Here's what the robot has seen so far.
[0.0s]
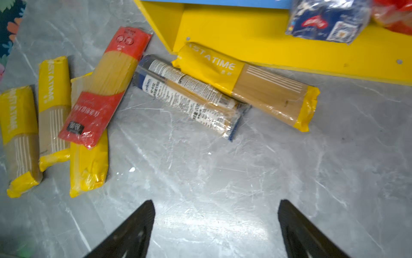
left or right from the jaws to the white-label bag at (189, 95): left
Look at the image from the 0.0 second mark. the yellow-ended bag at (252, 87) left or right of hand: right
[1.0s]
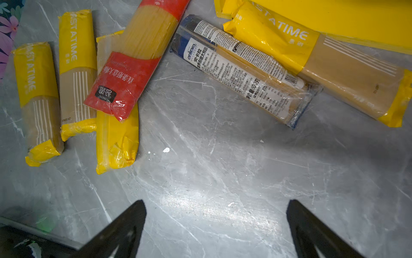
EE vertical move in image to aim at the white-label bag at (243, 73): up
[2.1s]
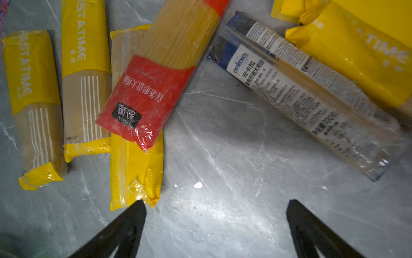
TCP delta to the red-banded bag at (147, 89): 0.085 meters left, then 0.042 meters up, then 0.125 meters forward
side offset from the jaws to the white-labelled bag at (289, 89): 0.098 meters right
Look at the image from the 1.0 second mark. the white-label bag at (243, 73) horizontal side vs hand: right
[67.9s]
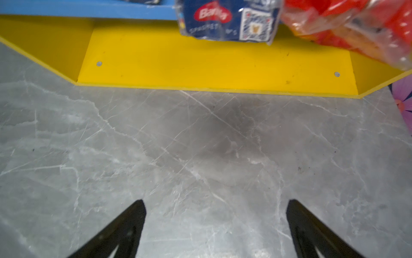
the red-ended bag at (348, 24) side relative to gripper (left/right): right
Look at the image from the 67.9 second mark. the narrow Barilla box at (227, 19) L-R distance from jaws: 0.009 meters right
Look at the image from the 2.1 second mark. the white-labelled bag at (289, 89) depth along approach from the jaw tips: 0.122 meters
